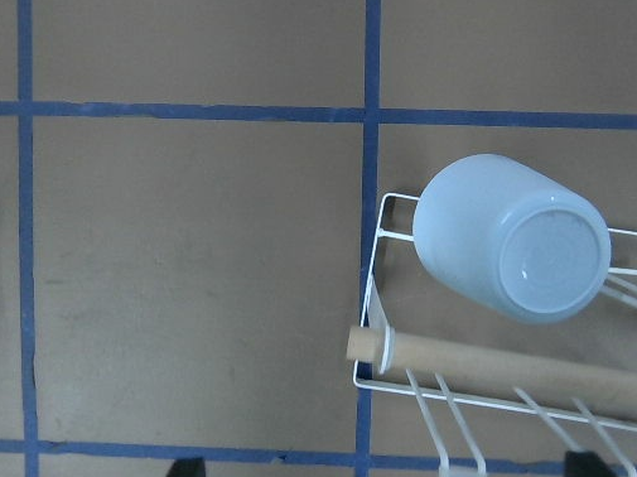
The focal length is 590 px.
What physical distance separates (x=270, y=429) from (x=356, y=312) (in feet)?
0.341

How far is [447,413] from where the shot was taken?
0.405 meters

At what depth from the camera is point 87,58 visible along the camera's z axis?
1.336 feet

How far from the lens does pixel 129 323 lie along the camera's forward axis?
415 mm

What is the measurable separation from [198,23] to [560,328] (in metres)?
0.321

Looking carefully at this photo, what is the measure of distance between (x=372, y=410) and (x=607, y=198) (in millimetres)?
216

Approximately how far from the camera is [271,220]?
405 mm

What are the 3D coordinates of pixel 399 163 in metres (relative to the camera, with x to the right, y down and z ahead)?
(0.055, -0.051, 0.397)

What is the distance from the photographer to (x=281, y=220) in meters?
0.404

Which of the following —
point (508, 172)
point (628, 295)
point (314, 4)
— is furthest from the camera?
point (314, 4)

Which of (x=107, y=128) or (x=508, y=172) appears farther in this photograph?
(x=107, y=128)

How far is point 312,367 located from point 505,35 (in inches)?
10.20

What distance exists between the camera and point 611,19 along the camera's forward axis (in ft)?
1.257

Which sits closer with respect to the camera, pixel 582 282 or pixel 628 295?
pixel 582 282

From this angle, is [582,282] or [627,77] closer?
[582,282]

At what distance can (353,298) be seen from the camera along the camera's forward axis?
0.404m

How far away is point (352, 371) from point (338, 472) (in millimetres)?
74

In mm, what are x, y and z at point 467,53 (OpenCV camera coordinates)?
(99, -123, 390)

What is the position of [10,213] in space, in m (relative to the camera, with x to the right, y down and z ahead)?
(-0.214, -0.017, 0.416)

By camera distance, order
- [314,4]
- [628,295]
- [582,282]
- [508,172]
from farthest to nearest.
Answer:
1. [314,4]
2. [628,295]
3. [508,172]
4. [582,282]

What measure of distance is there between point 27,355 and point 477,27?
38.5 centimetres

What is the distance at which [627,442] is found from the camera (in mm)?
397

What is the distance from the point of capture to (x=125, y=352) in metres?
0.416
